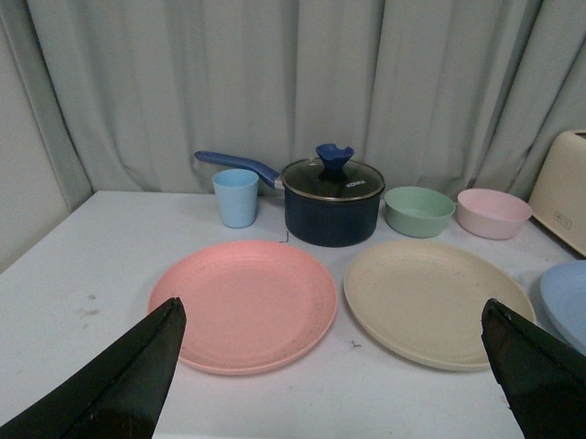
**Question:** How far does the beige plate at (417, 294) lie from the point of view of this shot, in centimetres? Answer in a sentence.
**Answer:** Along the camera's viewing axis, the beige plate at (417, 294) is 48.0 centimetres out.

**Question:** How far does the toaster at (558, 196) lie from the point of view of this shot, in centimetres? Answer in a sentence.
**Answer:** Along the camera's viewing axis, the toaster at (558, 196) is 60.5 centimetres out.

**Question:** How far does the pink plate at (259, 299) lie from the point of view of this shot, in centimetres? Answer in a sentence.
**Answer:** Along the camera's viewing axis, the pink plate at (259, 299) is 46.9 centimetres out.

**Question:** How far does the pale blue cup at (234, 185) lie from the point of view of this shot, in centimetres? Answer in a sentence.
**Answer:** Along the camera's viewing axis, the pale blue cup at (234, 185) is 63.5 centimetres out.

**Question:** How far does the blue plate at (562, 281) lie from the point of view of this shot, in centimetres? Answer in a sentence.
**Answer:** Along the camera's viewing axis, the blue plate at (562, 281) is 49.8 centimetres out.

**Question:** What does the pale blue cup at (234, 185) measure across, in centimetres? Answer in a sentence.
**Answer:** The true width of the pale blue cup at (234, 185) is 6.4 centimetres.

